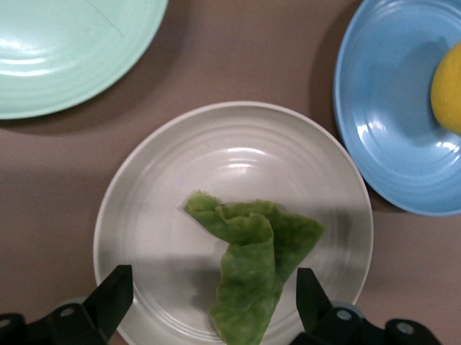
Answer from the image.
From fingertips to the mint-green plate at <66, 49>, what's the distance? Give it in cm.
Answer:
17.1 cm.
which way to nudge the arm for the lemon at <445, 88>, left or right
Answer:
Right.
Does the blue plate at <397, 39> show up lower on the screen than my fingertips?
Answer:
No.
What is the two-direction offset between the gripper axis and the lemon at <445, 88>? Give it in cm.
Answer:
17.4 cm to the right and 12.5 cm up.
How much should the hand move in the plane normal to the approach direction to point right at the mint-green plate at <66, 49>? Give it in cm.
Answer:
9.5 cm to the left and 14.0 cm up.
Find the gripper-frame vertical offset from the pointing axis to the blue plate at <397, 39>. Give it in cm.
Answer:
16.9 cm up.
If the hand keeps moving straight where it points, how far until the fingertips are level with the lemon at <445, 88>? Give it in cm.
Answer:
6.1 cm.
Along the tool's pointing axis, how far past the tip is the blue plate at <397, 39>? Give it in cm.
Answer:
8.2 cm.
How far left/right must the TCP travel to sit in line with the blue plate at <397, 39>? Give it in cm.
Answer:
14.8 cm to the right.
